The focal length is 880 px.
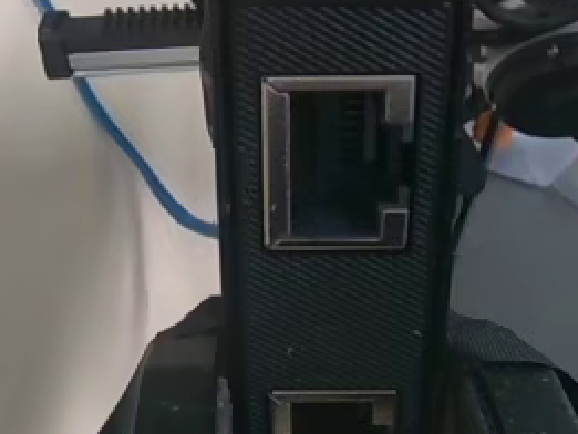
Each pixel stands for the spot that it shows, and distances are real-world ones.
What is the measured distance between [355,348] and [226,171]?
0.020 m

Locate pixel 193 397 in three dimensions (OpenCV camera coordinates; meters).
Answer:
(-0.008, 0.016, 0.075)

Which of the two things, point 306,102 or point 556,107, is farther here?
point 556,107

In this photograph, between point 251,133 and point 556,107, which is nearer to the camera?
point 251,133

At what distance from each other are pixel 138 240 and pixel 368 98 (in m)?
0.255

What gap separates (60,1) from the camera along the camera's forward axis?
455 millimetres

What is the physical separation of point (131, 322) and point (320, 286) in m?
0.216

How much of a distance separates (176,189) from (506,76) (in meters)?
0.141

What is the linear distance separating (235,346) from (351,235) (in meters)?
0.015

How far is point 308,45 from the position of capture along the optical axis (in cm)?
7.4

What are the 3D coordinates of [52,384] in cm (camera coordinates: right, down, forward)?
(-6.9, 4.9, 25.0)

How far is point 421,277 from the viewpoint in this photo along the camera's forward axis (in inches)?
3.10

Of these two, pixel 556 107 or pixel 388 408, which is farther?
pixel 556 107

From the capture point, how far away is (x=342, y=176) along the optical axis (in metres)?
0.077

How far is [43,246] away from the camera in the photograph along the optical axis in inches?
11.64

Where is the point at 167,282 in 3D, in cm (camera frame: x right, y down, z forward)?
(-4.4, 2.4, 31.0)

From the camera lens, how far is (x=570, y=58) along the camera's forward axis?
0.345 metres

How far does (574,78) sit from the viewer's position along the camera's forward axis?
0.348 metres

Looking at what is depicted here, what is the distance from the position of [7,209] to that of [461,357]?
0.824 ft

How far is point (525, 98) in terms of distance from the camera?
35.8 centimetres

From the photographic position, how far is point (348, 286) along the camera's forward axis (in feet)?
0.260
